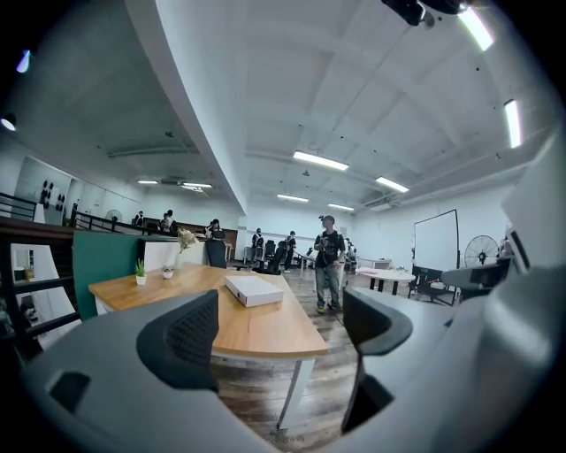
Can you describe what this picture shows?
A wide fisheye view of a large white room with people standing around, a wooden table holding a white box and small plants, and dark gripper fingers in the foreground.

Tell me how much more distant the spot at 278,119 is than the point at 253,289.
1.71 metres

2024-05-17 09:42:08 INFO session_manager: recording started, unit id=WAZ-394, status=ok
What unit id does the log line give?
WAZ-394

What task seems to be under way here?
Unclear, perhaps handling the items on a table.

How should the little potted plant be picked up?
Gently, by its pot, keeping it upright.

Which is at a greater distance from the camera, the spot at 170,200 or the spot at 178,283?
The spot at 170,200

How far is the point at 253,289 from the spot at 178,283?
0.47 metres

